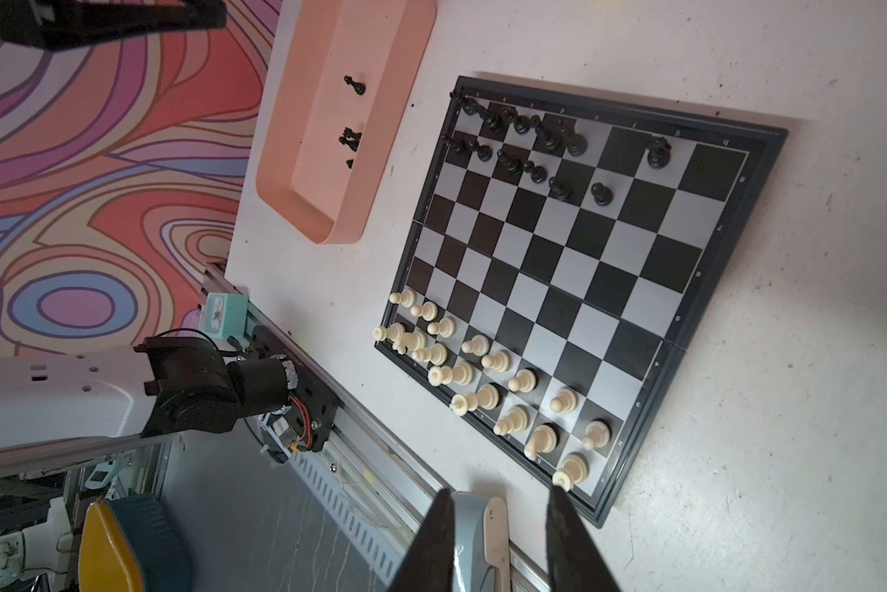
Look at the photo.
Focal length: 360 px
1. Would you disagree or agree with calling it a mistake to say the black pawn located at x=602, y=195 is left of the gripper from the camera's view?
agree
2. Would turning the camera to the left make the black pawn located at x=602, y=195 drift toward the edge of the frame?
yes
